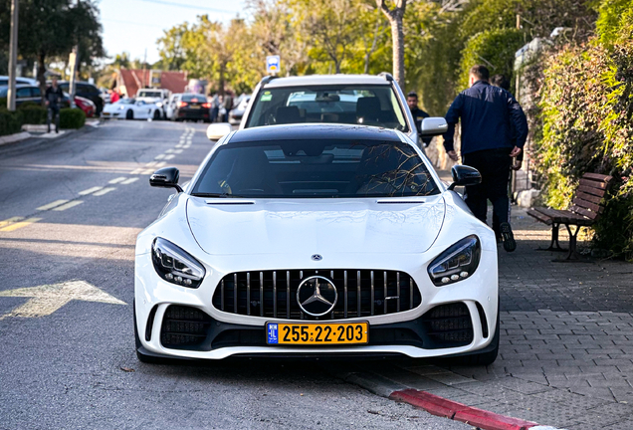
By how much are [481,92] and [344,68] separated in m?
32.0

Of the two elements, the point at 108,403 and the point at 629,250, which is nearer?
the point at 108,403

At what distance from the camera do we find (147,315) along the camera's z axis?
561 centimetres

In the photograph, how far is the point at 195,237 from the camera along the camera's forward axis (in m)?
5.69

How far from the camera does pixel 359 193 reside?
6.57 m

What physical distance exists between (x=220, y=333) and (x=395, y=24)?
638 inches

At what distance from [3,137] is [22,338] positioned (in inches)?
892

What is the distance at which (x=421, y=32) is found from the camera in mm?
36438

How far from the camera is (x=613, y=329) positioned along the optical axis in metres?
6.79

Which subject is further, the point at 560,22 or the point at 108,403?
the point at 560,22

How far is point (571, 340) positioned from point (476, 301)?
1.28 meters

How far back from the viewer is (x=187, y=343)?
557 cm

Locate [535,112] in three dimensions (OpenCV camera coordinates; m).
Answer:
(3.39, -1.57, 15.08)

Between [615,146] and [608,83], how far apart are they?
80cm

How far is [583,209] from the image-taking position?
10.3 metres

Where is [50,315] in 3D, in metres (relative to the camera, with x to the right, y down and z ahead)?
(-2.00, 0.75, 7.33)

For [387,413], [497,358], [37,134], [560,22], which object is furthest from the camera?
[37,134]

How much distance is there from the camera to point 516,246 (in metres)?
10.8

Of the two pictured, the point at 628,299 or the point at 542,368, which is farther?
the point at 628,299

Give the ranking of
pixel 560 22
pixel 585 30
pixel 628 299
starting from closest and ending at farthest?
pixel 628 299 → pixel 585 30 → pixel 560 22

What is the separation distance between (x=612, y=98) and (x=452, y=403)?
5667mm

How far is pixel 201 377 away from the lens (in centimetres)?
572

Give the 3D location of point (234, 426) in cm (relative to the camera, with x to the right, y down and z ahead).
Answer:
(-40, 103, 478)
